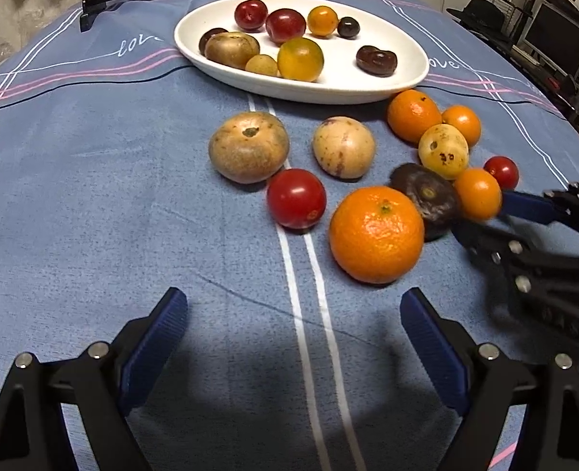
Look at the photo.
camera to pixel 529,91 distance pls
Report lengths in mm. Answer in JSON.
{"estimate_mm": 317}
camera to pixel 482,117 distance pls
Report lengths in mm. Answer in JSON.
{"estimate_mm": 245}
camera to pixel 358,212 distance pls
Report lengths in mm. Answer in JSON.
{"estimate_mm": 124}
